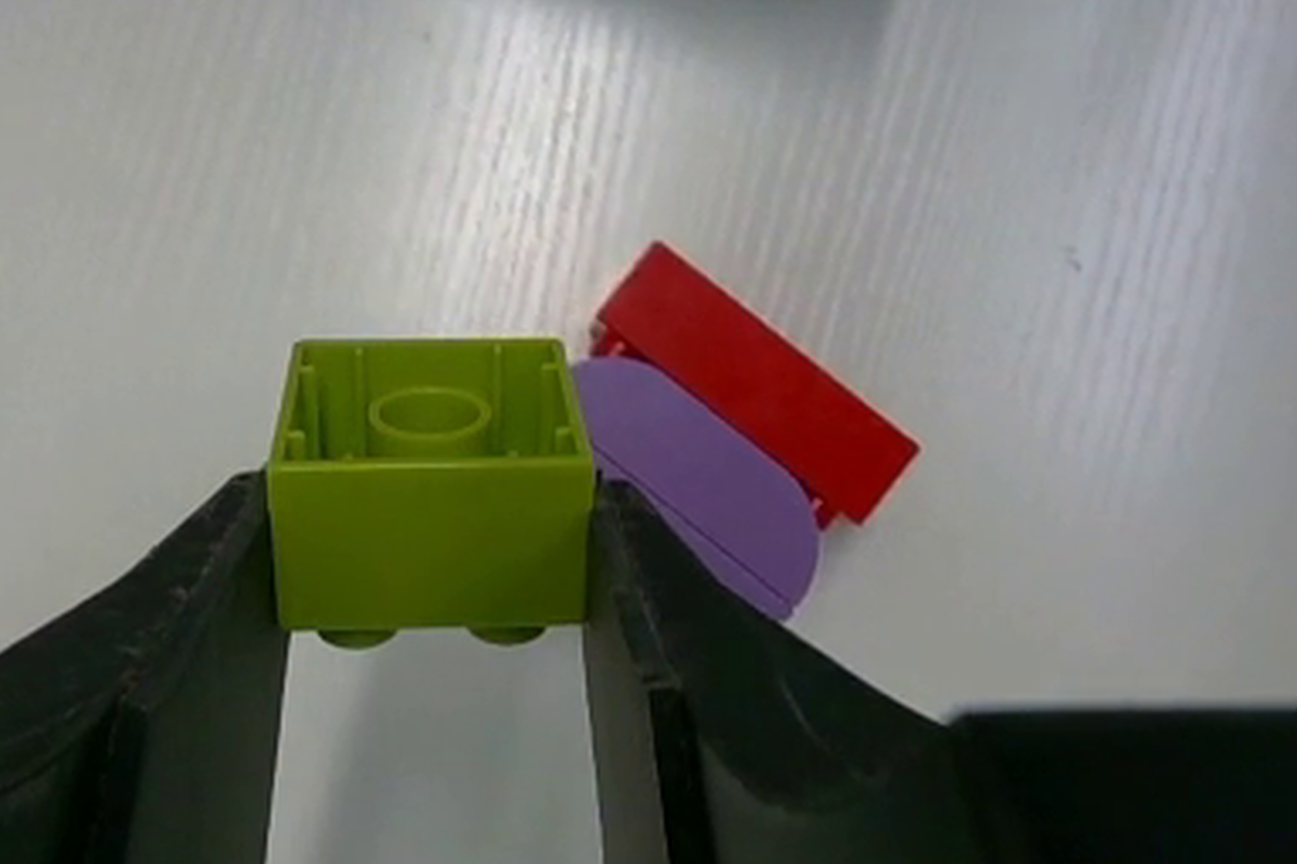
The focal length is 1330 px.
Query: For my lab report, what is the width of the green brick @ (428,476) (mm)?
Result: About 31mm.
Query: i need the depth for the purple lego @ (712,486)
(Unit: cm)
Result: About 24.7cm from the camera.
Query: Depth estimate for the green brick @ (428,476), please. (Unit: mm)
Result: That's 126mm.
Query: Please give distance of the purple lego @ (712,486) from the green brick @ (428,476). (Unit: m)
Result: Approximately 0.130m.
